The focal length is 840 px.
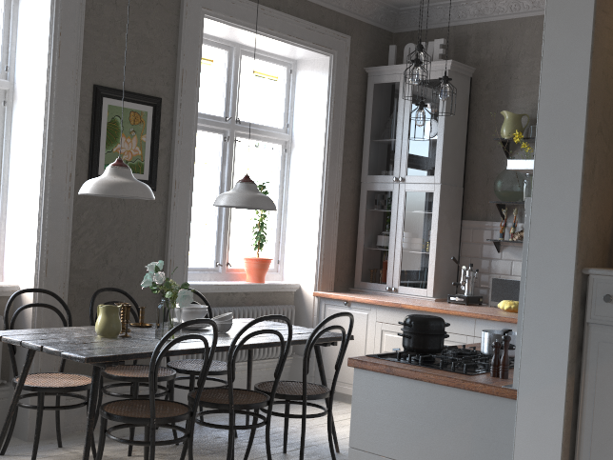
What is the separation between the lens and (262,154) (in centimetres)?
1193

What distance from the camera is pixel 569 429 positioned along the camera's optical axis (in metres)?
2.72

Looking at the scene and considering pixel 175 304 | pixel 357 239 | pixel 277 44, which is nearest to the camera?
pixel 175 304

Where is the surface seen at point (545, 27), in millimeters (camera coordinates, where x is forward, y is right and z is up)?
(2809, 799, 677)

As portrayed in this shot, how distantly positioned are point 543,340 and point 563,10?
1.09 metres

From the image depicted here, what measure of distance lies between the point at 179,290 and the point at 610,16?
97.0 inches

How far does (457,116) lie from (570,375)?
430 cm

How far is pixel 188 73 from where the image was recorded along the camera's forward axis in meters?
5.77

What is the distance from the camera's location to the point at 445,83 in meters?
5.44

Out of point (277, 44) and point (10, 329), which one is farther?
point (277, 44)

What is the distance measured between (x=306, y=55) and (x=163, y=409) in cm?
369

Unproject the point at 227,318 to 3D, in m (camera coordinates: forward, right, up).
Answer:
(4.82, -0.45, -0.51)

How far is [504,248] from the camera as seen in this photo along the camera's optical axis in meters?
6.63

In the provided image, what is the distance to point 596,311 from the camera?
2.69 meters

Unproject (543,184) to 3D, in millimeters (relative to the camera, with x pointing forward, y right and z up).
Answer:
(2786, 790, 152)

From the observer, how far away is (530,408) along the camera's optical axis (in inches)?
109

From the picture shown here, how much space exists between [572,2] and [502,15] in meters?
4.21

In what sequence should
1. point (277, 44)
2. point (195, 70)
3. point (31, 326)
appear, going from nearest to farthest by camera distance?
point (31, 326), point (195, 70), point (277, 44)

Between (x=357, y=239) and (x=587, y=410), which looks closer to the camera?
(x=587, y=410)

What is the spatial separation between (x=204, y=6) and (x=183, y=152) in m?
1.02

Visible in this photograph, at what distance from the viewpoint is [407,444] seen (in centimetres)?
316

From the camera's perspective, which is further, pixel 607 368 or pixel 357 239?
pixel 357 239

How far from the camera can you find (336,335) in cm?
507
